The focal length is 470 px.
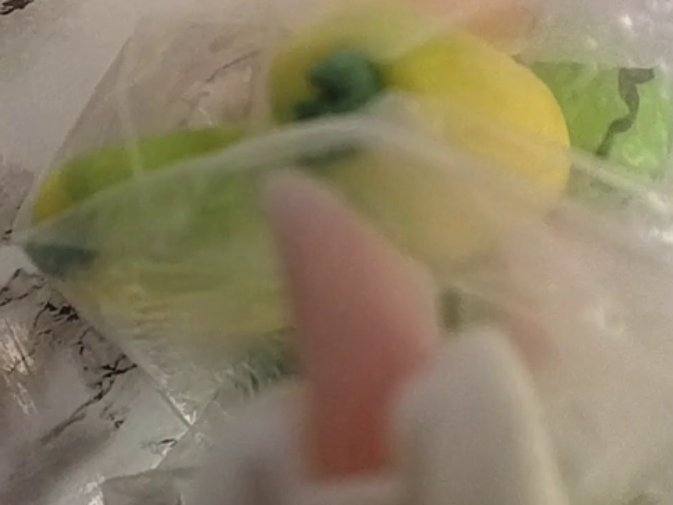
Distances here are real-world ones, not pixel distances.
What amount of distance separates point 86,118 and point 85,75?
0.012 m

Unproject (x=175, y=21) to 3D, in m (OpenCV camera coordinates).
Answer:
(-0.049, -0.071, 0.127)

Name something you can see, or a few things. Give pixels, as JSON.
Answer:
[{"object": "bag", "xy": [659, 340]}, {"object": "yellow fruit", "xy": [479, 103]}]

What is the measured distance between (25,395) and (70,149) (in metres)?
0.062

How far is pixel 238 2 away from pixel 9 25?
7.8cm

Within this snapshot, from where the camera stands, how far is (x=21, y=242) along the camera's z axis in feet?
0.311

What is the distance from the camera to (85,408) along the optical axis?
0.341 ft

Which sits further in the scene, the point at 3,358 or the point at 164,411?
the point at 164,411

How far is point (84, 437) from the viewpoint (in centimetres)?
10.3

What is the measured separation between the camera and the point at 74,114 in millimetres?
105

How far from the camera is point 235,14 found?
0.467 ft

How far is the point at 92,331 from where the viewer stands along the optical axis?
10.7 cm

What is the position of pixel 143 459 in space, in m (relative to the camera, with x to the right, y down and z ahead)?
(-0.054, 0.057, 0.114)

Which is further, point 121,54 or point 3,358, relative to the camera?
point 121,54

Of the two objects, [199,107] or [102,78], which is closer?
[102,78]

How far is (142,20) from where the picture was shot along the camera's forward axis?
0.118 meters

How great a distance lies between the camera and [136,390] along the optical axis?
11.5 centimetres

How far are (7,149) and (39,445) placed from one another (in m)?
0.073
